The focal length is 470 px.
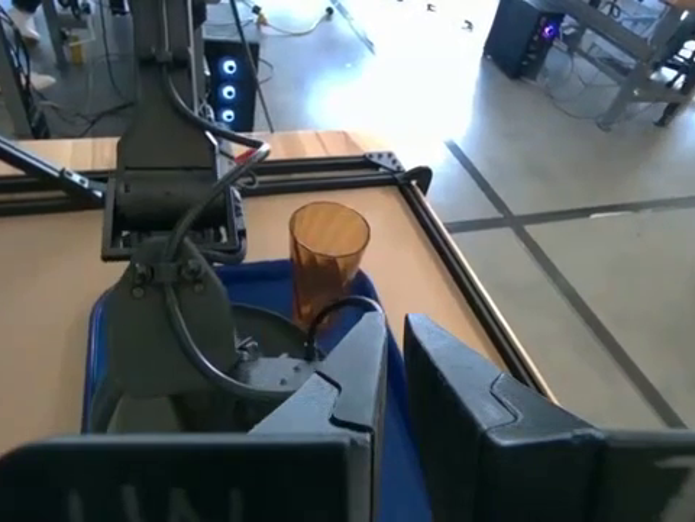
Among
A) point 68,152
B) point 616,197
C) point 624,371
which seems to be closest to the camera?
point 68,152

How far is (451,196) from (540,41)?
2.17 m

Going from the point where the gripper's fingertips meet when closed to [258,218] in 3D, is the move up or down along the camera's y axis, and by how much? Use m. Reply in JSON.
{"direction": "up", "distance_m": 0.090}

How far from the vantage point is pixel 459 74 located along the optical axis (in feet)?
12.28

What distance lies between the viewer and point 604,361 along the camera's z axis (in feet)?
6.28

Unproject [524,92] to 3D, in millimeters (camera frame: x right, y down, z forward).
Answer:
(1416, -1344, 3720)

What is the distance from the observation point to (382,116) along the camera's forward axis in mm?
3094

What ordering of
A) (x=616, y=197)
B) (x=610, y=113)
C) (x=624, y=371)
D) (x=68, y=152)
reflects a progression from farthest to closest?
(x=610, y=113) → (x=616, y=197) → (x=624, y=371) → (x=68, y=152)

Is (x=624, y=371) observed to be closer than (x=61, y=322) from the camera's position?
No

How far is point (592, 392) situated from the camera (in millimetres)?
1799

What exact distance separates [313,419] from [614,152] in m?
3.77

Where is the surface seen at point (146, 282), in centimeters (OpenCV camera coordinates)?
(-10.5, 1.1, 25.0)

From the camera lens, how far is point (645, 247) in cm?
252.0

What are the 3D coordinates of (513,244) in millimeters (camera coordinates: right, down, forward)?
(840, -84, 2370)

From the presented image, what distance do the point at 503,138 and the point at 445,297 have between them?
2.72 metres

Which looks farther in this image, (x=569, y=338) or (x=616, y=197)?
(x=616, y=197)

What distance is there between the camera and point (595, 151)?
322.4cm

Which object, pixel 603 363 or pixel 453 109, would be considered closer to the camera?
pixel 603 363

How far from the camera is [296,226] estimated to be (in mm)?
543

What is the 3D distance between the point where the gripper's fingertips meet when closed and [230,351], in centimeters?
19.7

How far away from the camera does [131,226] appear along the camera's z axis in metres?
0.28

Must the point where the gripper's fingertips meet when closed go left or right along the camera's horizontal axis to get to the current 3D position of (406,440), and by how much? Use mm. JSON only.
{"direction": "right", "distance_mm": 57}

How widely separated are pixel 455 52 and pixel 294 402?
175.44 inches

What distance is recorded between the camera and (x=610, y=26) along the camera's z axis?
360.0 centimetres

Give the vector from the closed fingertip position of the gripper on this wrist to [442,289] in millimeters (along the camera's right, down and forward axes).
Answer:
(138, 26, 638)

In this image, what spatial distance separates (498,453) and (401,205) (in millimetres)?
839

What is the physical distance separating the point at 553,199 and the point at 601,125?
4.091 feet
